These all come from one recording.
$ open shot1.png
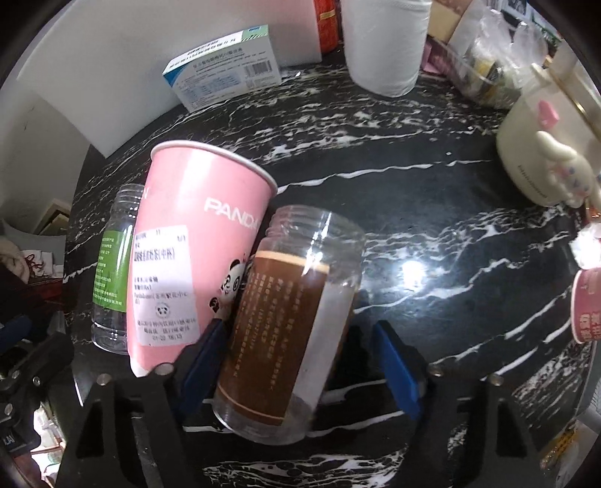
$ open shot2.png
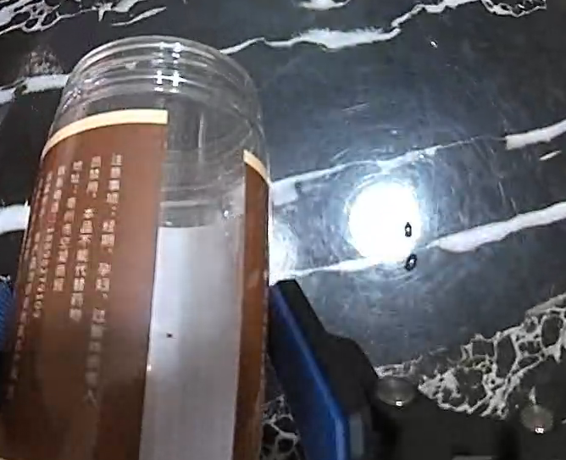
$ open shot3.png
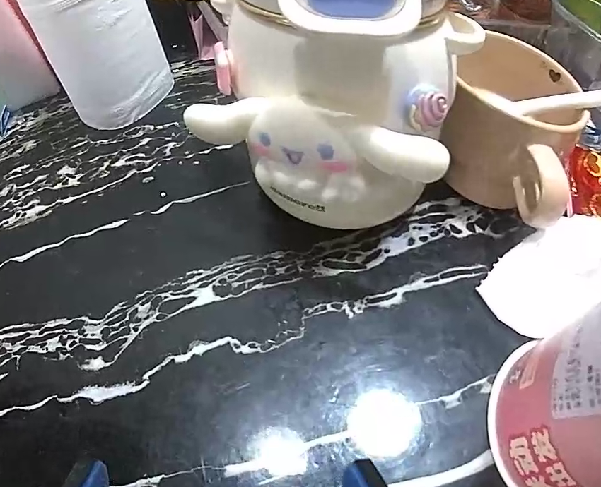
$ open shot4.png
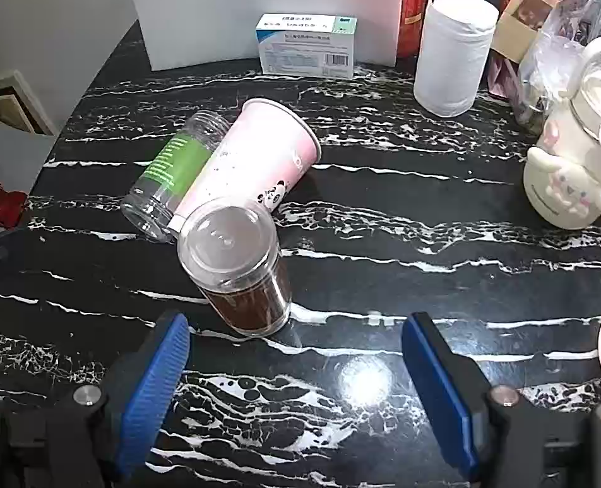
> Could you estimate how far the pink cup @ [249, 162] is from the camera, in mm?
310 millimeters
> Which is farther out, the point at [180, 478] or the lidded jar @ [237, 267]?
the point at [180, 478]
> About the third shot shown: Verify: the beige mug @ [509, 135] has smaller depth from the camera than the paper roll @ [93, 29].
yep
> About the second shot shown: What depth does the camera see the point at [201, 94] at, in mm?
115 millimeters
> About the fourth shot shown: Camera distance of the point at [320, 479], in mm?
257 millimeters
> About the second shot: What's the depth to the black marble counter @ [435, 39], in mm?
188 millimeters
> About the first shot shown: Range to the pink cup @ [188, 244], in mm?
103 millimeters
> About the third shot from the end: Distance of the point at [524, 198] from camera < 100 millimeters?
nope
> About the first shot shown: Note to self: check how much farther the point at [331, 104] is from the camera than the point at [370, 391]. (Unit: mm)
55 millimeters
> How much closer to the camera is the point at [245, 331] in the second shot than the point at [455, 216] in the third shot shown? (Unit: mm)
138 millimeters
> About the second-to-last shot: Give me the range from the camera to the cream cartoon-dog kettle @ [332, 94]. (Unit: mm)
149 millimeters
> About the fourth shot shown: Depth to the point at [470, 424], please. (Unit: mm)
71 millimeters
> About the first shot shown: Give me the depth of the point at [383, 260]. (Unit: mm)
154 millimeters
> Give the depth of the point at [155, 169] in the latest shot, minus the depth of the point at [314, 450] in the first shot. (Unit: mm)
203 millimeters
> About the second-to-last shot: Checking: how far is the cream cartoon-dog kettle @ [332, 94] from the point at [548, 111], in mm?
133 millimeters
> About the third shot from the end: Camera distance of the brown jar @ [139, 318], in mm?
93 millimeters
